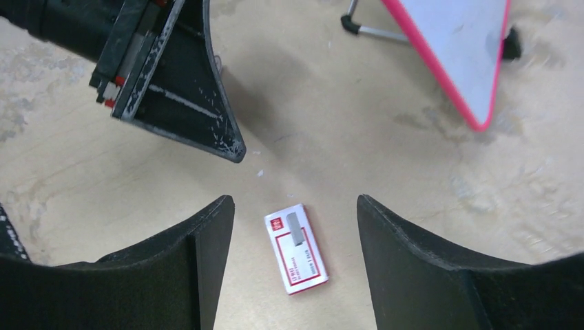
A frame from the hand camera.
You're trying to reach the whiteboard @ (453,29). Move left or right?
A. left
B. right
B
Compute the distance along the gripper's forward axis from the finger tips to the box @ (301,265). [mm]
13 mm
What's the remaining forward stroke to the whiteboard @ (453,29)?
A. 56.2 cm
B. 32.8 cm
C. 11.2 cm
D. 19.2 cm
C
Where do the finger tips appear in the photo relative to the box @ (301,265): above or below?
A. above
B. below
A
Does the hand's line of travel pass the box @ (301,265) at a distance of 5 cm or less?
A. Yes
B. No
B
